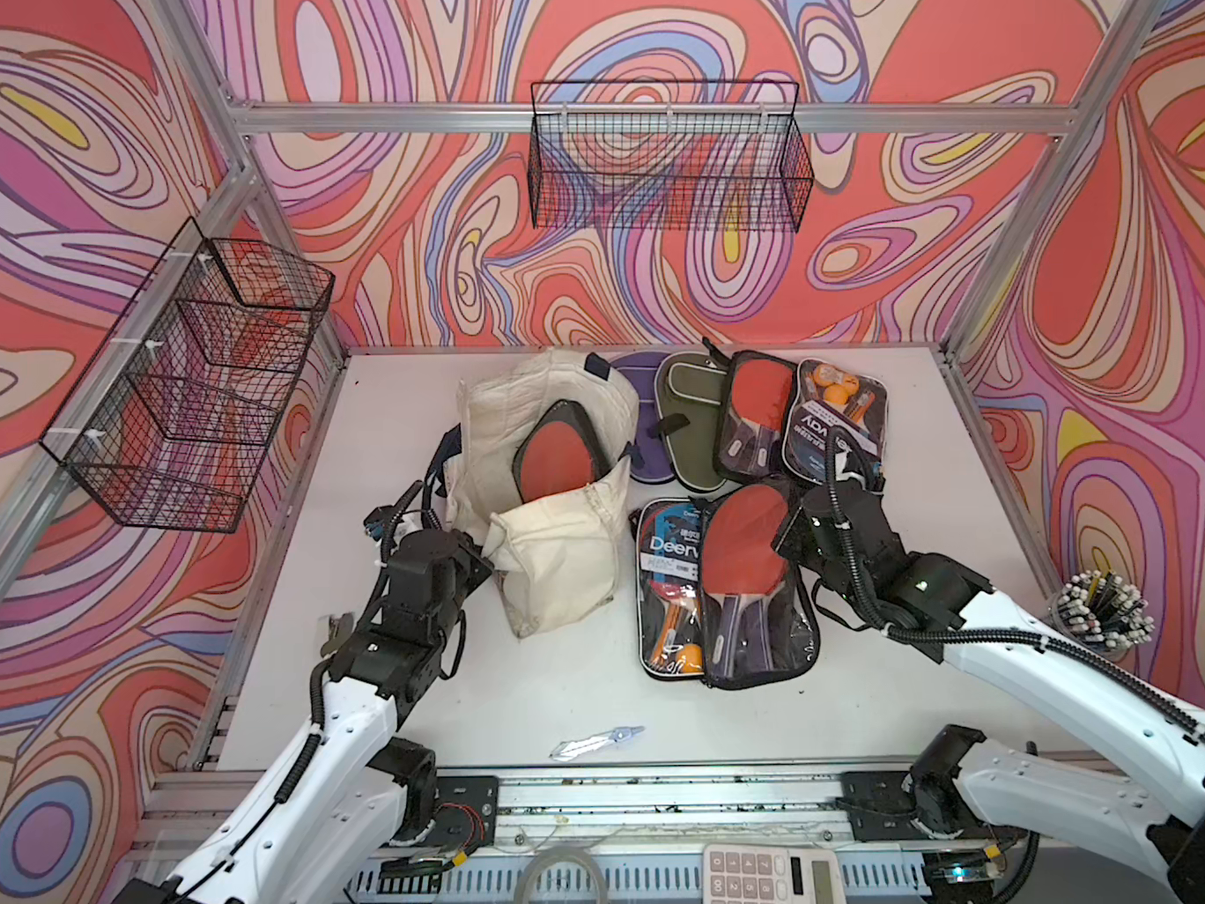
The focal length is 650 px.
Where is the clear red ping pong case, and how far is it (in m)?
(757, 407), 1.085 m
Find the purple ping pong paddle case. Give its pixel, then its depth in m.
(656, 466), 1.043 m
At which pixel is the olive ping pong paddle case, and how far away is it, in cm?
(692, 394), 110.3 cm
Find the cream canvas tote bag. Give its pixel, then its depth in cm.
(553, 557), 81.6 cm
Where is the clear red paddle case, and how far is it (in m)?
(562, 452), 0.993 m
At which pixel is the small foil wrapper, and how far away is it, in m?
(581, 745), 0.795 m
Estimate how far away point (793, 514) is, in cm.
71.3
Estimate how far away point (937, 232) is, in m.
1.083
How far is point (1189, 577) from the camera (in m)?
0.752
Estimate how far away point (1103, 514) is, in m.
0.890
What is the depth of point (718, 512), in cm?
93.5
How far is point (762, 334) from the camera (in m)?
1.239
